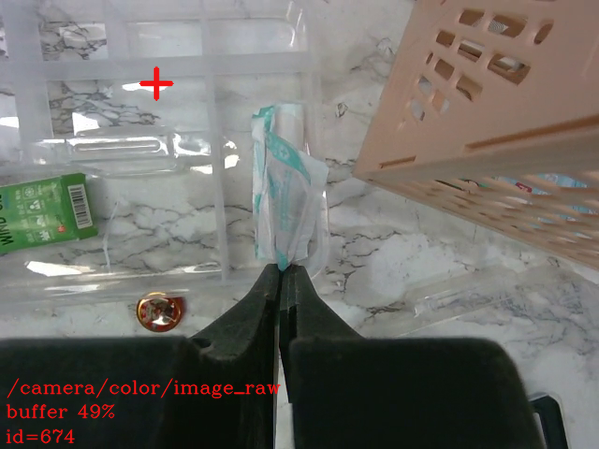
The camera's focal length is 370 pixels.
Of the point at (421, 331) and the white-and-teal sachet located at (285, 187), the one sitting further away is the point at (421, 331).
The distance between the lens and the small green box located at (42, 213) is 18.2cm.
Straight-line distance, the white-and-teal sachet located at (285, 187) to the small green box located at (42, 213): 13.4cm.
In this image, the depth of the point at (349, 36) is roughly 21.3cm.
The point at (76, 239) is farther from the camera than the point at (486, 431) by 16.0cm.
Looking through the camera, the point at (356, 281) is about 22.8cm away.
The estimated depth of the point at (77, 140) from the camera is 20.3cm.
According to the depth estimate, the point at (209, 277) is 21.8cm from the camera.
